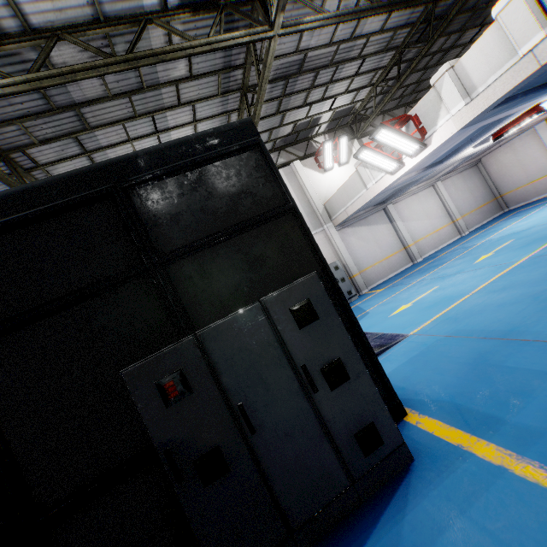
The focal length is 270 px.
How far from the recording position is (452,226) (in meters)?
16.7

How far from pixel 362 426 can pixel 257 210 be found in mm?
2782

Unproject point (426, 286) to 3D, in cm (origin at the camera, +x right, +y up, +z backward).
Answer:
(522, -45, -936)

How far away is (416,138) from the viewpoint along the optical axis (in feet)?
26.9

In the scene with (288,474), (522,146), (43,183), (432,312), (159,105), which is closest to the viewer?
(288,474)

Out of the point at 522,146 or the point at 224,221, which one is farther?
the point at 522,146

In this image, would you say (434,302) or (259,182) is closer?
(259,182)

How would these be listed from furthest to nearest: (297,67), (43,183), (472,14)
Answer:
1. (472,14)
2. (297,67)
3. (43,183)

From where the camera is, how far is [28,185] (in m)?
3.06

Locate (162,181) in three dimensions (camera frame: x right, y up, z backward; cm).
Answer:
(-140, 116, -345)

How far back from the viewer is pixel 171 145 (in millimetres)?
3504

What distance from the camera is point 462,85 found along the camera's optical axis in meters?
6.86

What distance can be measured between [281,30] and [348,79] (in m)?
6.56

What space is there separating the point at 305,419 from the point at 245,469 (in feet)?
2.25

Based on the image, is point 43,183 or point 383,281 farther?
point 383,281

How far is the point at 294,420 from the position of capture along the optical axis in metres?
2.62

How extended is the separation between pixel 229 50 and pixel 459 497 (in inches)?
421

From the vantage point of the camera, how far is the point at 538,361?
3.31m

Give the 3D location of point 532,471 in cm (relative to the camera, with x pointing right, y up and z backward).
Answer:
(206, -157, -218)

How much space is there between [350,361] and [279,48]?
1027cm

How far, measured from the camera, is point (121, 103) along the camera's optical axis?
26.5 ft

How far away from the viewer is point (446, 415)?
10.5ft

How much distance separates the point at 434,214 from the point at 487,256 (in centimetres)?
840
